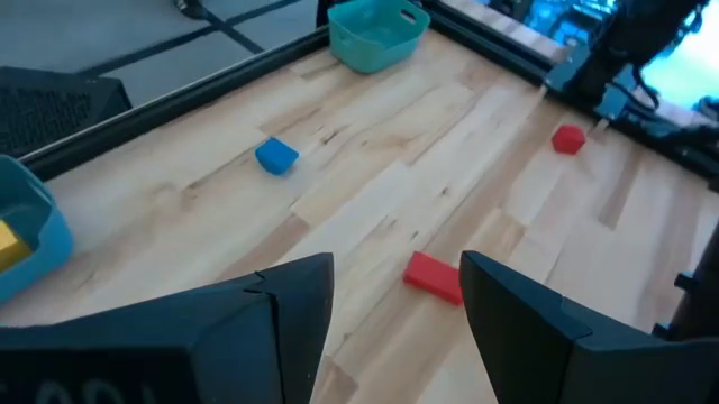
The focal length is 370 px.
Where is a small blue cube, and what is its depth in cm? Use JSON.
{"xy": [276, 156], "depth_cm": 40.6}
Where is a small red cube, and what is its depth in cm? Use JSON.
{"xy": [567, 139], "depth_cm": 51.2}
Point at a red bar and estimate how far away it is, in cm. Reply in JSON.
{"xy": [434, 278], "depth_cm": 35.6}
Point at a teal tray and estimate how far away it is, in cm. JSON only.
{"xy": [378, 31], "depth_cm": 62.2}
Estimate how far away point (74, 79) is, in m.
0.828
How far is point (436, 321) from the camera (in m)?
0.344
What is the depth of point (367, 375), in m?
0.306
